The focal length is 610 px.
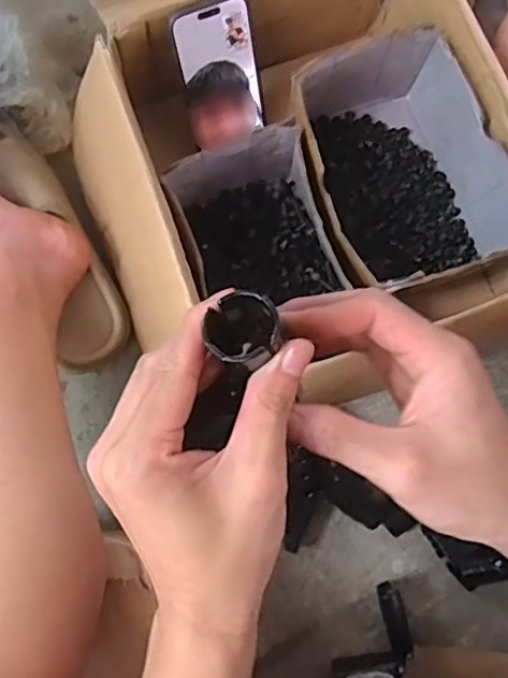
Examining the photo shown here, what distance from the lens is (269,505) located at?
261mm

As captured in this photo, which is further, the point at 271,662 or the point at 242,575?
the point at 271,662

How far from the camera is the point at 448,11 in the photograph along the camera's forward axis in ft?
1.711

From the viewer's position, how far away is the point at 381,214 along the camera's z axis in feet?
1.941

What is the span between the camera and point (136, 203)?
479 mm

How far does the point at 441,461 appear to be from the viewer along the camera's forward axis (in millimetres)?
272

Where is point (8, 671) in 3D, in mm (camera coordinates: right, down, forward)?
(-136, 181, 344)

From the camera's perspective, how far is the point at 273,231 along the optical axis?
0.563 metres

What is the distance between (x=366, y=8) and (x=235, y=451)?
0.505 metres

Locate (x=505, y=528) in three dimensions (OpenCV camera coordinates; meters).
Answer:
(0.110, 0.082, 0.285)

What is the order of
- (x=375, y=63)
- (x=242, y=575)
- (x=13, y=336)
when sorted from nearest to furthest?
1. (x=242, y=575)
2. (x=13, y=336)
3. (x=375, y=63)

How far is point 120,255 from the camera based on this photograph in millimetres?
531

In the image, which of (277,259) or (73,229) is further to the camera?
(277,259)

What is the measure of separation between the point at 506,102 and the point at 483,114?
0.77 inches

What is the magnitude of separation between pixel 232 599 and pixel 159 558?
0.035 metres

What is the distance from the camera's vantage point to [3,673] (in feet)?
1.124

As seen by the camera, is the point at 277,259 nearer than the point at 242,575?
No

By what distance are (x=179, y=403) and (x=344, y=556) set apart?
360mm

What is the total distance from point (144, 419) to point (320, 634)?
390 millimetres

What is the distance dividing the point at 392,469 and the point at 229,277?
12.81 inches

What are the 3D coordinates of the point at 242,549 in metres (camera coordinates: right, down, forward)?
(-0.005, 0.085, 0.257)

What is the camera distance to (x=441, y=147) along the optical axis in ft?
1.958

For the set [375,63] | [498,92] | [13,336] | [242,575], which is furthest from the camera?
[375,63]
